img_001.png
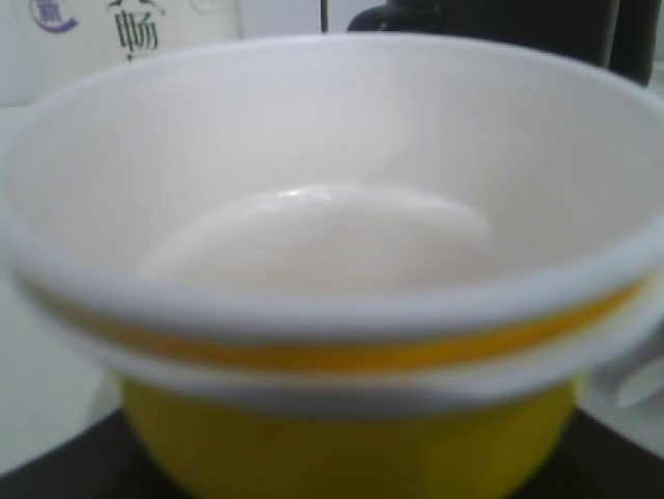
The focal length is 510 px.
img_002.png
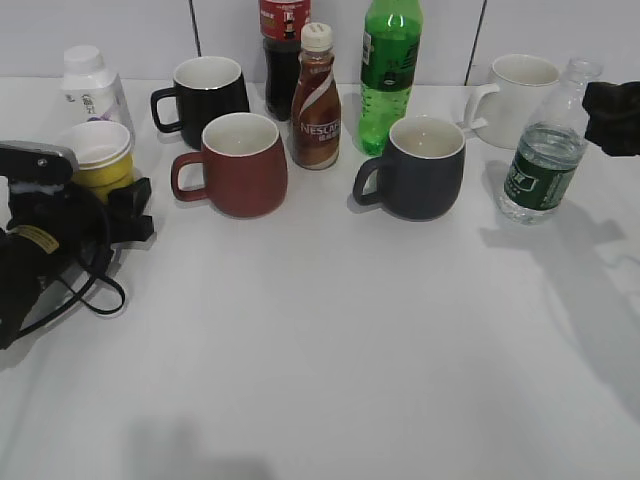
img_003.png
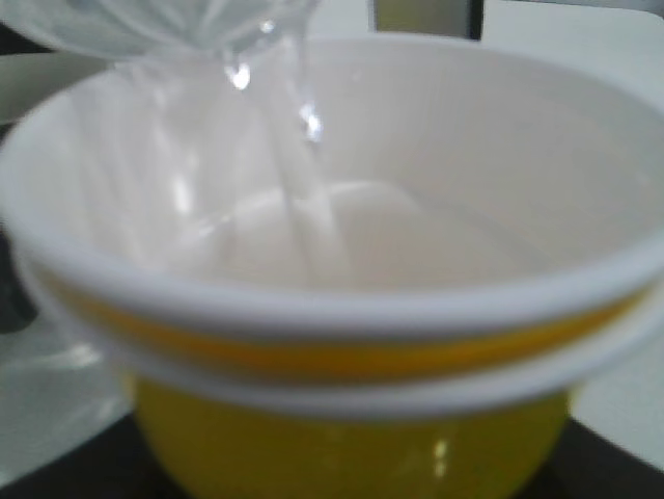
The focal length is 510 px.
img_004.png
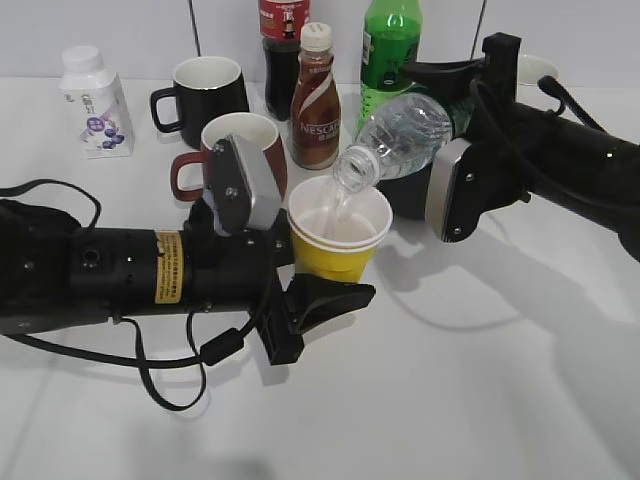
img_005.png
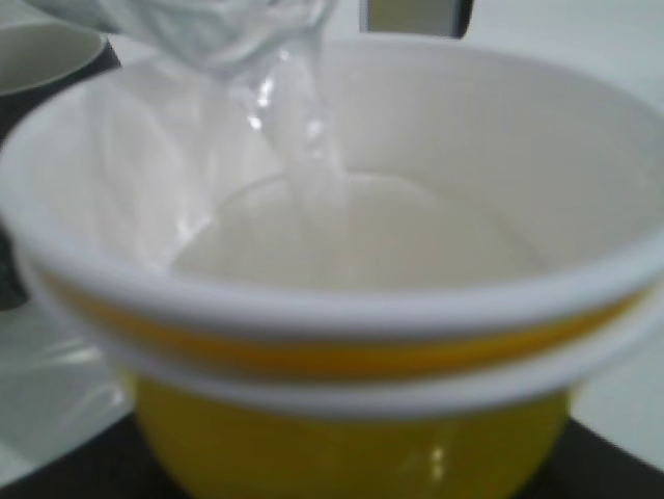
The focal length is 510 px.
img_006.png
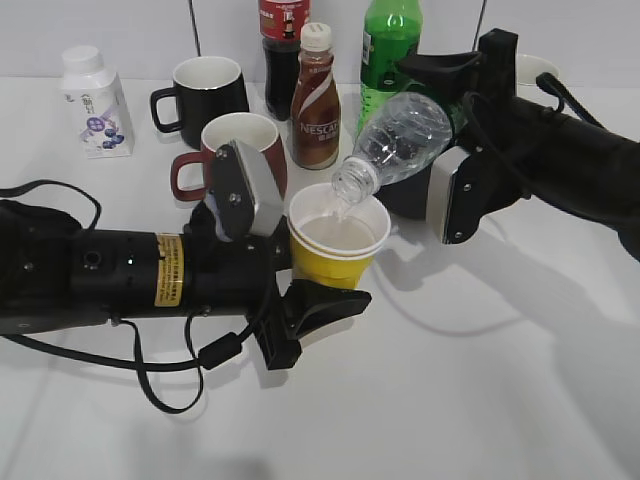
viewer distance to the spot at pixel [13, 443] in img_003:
16.9 centimetres.
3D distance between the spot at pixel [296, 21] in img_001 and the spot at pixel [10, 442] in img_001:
27.3 centimetres.
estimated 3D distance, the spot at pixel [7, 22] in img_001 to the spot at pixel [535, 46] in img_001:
28.6 centimetres.
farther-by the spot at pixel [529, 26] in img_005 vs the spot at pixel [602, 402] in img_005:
24.2 centimetres.
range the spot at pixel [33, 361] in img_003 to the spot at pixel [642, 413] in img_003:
21.8 centimetres.
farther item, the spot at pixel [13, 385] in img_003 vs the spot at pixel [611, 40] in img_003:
The spot at pixel [611, 40] in img_003.
